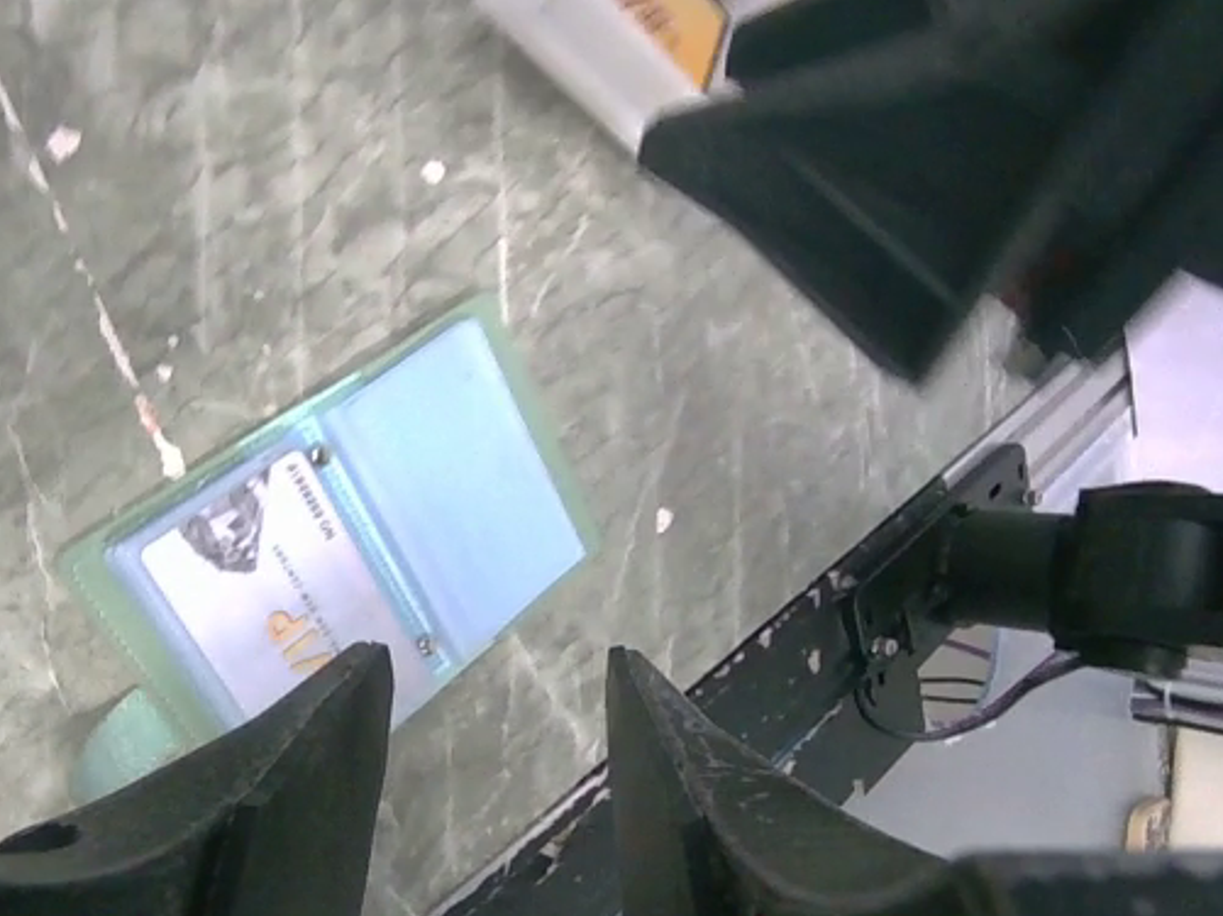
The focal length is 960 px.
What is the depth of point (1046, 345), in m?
0.18
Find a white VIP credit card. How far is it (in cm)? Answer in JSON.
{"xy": [269, 585], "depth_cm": 27.0}
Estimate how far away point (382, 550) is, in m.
0.30
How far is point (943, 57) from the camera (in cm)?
15.2
